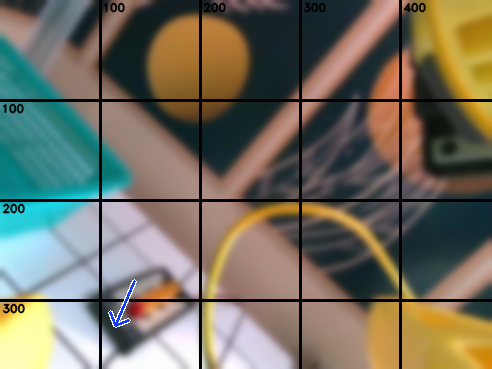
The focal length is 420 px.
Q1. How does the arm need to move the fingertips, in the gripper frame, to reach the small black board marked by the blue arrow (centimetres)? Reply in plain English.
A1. The displacement from the fingertips to the small black board marked by the blue arrow in the end-effector frame is 9.1 cm to the left, 26.2 cm down and 23.8 cm forward.

